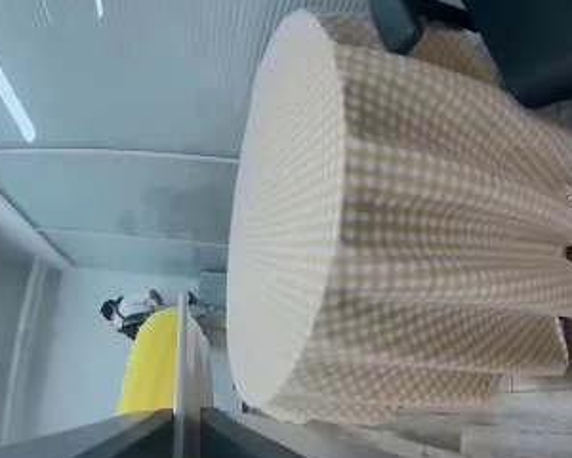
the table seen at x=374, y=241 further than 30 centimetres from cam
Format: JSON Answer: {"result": true}
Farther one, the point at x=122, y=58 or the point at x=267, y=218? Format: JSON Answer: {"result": "point at x=122, y=58"}
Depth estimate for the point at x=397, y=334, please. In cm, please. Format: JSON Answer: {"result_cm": 40.2}
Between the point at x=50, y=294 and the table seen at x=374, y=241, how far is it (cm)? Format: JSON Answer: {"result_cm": 383.0}
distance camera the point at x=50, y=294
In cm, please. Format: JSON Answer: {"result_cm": 267.4}
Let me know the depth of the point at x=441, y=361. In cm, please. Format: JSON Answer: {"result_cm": 42.1}
